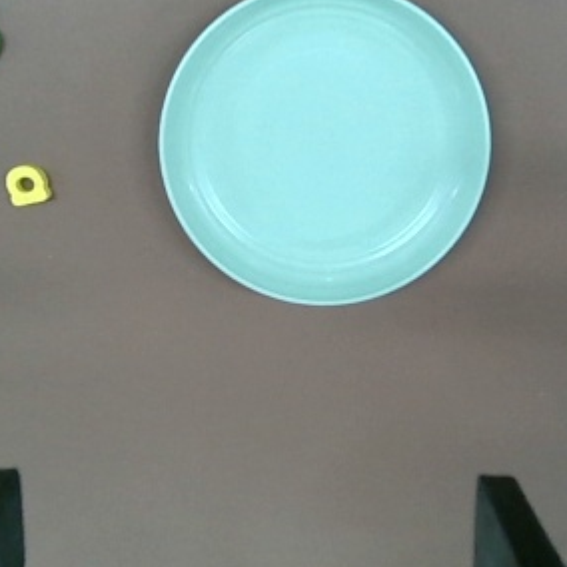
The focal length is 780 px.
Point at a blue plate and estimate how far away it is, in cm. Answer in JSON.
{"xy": [326, 136], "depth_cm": 48.4}
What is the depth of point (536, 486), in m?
0.549
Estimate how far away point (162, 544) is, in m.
0.570
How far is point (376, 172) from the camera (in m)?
0.489
